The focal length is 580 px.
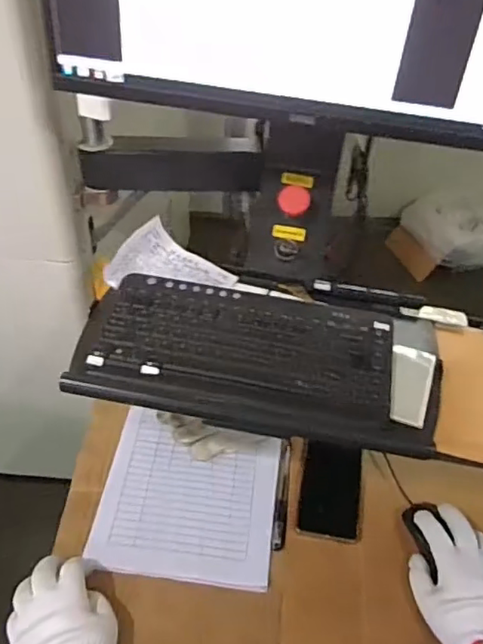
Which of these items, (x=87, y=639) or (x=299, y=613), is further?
(x=299, y=613)

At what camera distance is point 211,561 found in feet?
2.146

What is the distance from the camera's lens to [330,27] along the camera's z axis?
60.1 centimetres

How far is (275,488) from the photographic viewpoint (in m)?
0.720

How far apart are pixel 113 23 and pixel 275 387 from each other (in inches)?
15.84

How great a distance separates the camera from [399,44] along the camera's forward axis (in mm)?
587

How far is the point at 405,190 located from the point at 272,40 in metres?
1.583

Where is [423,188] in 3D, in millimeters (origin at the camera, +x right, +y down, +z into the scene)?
(646, -468, 2075)

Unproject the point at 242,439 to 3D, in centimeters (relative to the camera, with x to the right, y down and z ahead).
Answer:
(0.2, 15.7, 76.2)

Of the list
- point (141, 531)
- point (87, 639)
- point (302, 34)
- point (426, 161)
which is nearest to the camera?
point (87, 639)

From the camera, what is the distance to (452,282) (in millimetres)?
2085

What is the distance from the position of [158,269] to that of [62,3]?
11.26 inches

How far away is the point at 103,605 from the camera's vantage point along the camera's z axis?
1.933 feet

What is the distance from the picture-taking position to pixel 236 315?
0.643 m

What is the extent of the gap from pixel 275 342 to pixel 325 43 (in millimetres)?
309

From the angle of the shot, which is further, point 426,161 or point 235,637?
point 426,161

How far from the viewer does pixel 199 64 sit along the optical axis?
638 mm

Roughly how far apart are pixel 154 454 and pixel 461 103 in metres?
0.541

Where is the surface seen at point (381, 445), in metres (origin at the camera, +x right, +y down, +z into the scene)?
(0.140, 0.123, 0.568)

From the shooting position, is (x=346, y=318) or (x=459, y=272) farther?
(x=459, y=272)

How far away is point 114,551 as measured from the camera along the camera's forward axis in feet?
2.154

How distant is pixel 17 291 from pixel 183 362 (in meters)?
0.886

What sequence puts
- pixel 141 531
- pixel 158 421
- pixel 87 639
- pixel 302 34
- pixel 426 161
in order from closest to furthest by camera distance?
1. pixel 87 639
2. pixel 302 34
3. pixel 141 531
4. pixel 158 421
5. pixel 426 161
